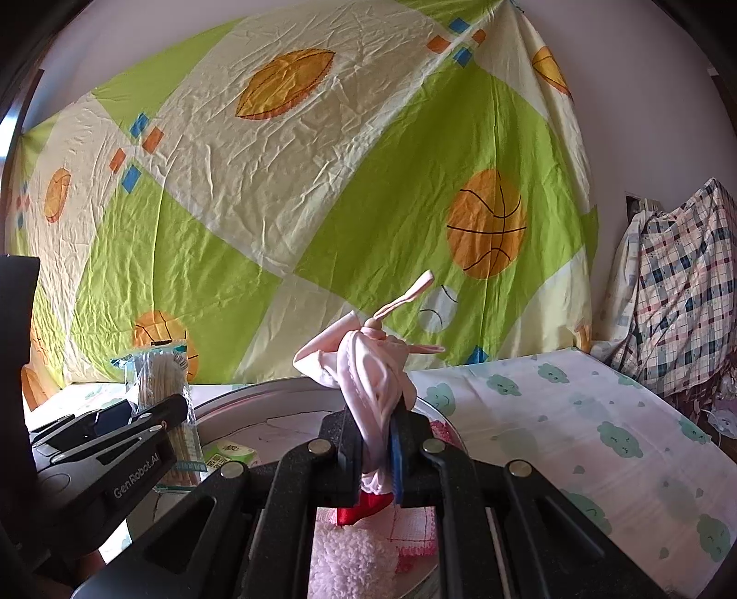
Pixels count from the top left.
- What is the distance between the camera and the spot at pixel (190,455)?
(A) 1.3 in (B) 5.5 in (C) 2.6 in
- (B) 5.5 in
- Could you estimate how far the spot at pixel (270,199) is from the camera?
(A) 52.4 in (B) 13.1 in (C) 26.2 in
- (B) 13.1 in
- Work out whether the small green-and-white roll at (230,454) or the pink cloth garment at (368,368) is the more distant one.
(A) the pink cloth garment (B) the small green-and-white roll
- (B) the small green-and-white roll
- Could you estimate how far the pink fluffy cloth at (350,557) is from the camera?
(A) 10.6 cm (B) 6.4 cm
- (A) 10.6 cm
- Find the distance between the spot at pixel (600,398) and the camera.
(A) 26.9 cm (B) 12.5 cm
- (A) 26.9 cm
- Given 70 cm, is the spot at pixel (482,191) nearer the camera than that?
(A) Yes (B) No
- (A) Yes
